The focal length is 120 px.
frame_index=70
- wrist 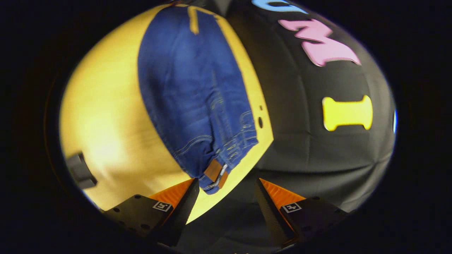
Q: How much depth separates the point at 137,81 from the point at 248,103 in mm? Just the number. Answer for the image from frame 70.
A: 285
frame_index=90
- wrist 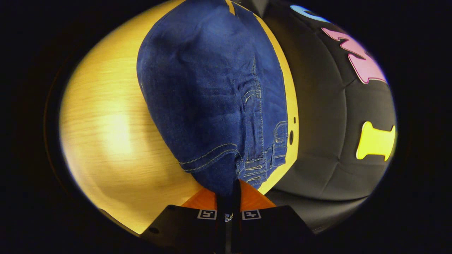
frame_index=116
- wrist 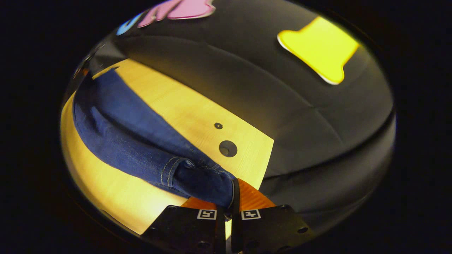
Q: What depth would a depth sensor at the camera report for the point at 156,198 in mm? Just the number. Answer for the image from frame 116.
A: 206
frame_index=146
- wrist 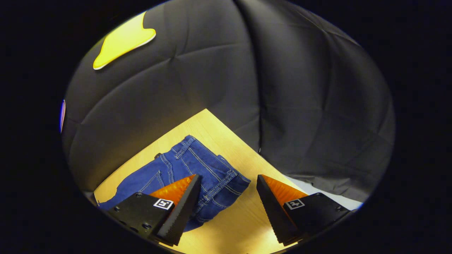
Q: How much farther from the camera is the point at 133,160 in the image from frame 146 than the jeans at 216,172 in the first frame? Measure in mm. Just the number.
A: 62
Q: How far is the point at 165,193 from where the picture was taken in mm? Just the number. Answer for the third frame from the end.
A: 91
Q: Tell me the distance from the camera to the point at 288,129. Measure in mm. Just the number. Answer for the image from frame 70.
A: 556
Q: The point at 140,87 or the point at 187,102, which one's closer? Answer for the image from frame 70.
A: point at 140,87
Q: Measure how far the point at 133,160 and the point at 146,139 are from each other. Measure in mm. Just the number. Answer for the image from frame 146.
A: 124
